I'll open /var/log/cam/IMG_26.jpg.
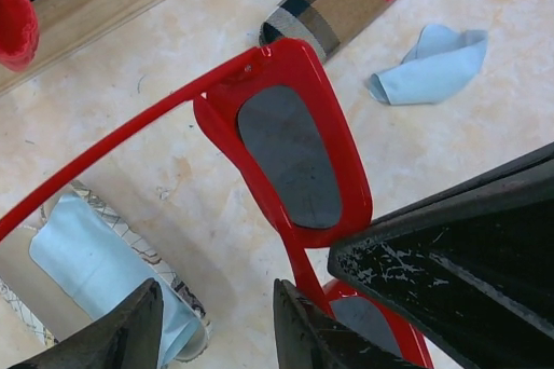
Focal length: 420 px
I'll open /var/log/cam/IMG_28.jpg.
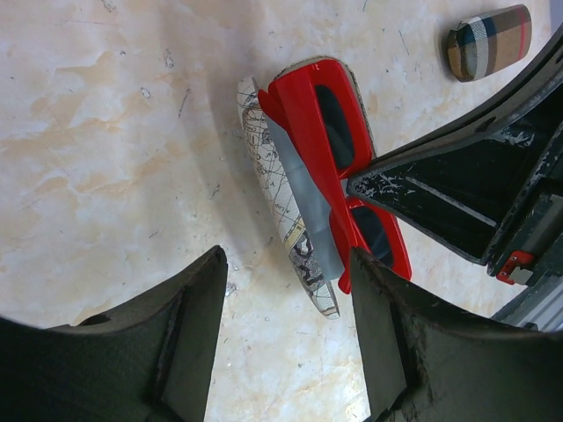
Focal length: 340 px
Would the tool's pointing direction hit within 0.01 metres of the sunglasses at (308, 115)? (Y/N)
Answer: N
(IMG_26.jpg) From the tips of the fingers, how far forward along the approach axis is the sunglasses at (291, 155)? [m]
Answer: 0.024 metres
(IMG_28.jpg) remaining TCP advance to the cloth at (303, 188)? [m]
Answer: 0.087 metres
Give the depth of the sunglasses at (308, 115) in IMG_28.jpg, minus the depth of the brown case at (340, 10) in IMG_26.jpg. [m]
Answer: -0.169 metres
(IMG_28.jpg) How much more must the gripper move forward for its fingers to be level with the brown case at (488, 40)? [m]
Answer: 0.267 metres
